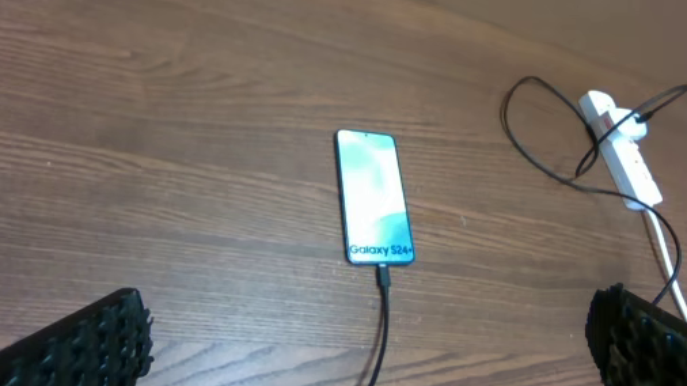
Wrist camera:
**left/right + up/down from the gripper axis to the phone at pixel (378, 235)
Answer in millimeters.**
Right 19 mm, then down 202 mm

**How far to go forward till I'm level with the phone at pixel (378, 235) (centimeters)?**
Approximately 30.5 cm

